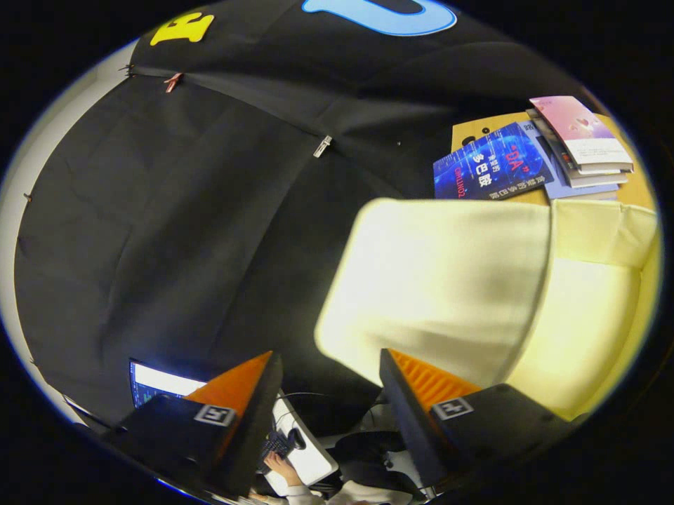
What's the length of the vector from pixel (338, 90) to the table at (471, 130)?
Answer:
430mm
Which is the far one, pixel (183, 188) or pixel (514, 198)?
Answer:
pixel (183, 188)
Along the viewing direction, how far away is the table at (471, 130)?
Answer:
497mm
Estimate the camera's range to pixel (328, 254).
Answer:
757mm
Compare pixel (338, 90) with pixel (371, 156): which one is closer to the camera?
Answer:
pixel (338, 90)
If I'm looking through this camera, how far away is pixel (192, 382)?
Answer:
486mm
